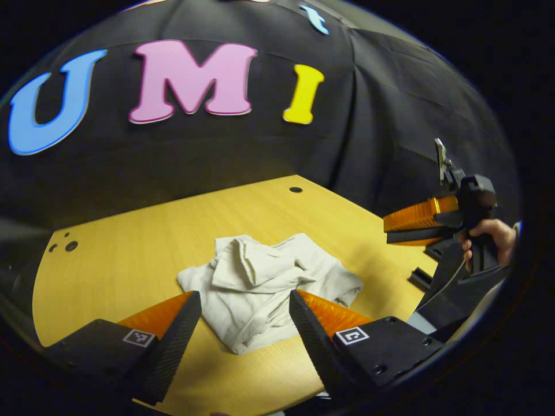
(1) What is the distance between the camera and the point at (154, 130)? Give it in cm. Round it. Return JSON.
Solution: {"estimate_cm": 32}
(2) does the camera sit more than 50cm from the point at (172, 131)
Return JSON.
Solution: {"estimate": false}
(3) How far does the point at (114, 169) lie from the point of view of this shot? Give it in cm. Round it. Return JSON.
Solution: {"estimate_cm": 30}
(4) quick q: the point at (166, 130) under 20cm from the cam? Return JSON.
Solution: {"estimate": false}
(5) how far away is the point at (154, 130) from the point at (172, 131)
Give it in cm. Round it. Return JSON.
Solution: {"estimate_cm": 4}
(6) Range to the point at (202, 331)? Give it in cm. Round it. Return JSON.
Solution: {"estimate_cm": 22}
